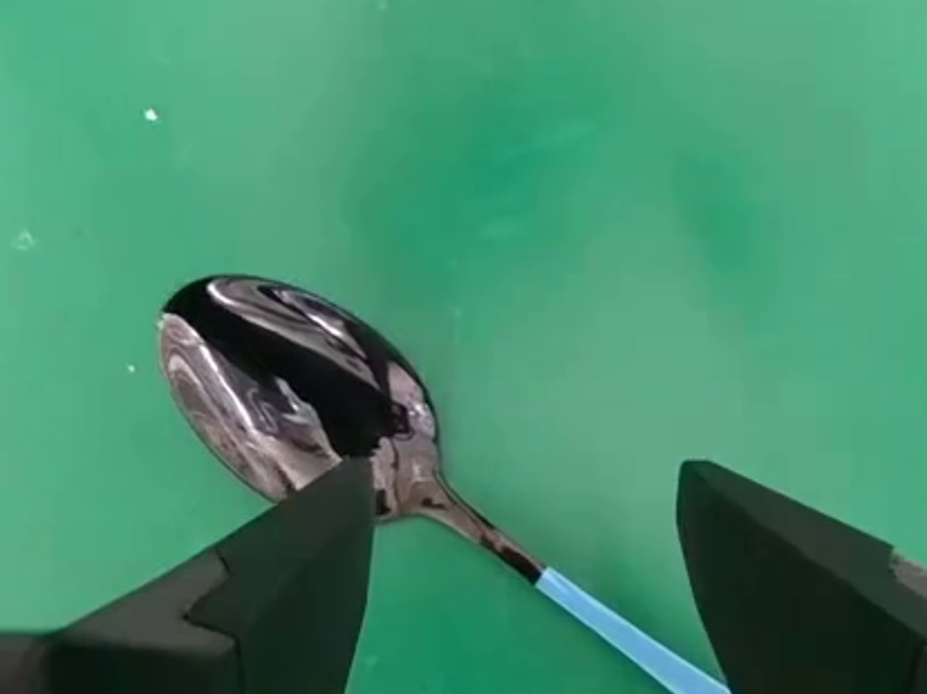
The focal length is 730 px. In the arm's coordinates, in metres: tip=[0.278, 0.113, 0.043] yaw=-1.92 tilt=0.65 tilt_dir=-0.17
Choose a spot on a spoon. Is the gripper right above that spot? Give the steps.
Spoon: pixel (301, 395)
Spot straight below the gripper: (540, 506)
Error right in the image: about -0.045 m
Error up in the image: about 0.020 m
Image right, in the arm's axes = (cos(yaw), sin(yaw)) = (cos(-1.92), sin(-1.92)) = (-0.342, -0.940)
Image up, in the arm's axes = (-sin(yaw), cos(yaw)) = (0.940, -0.342)
Move = error right * image right + error up * image up = -0.045 * (-0.342, -0.940) + 0.020 * (0.940, -0.342) = (0.034, 0.035) m
Target = tip + move = (0.278, 0.113) + (0.034, 0.035) = (0.312, 0.148) m
Distance to move = sqrt(0.034^2 + 0.035^2) = 0.049 m
Lined up (within 0.02 m)? 0.049 >= 0.02, so no
